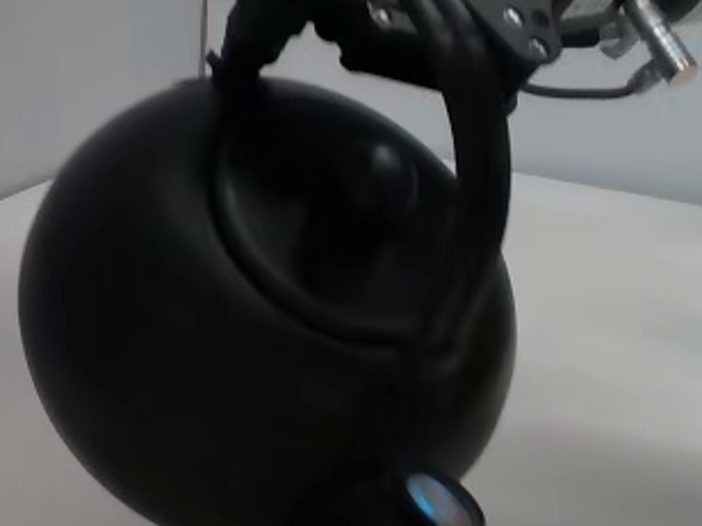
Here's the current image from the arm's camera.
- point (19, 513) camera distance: 45.3 cm
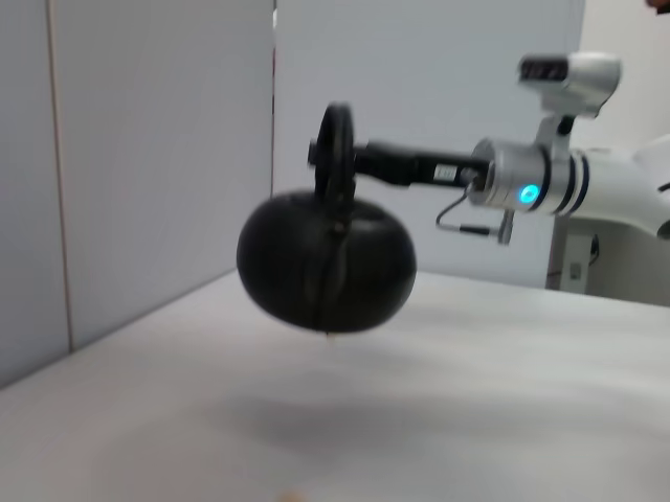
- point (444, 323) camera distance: 71.7 cm
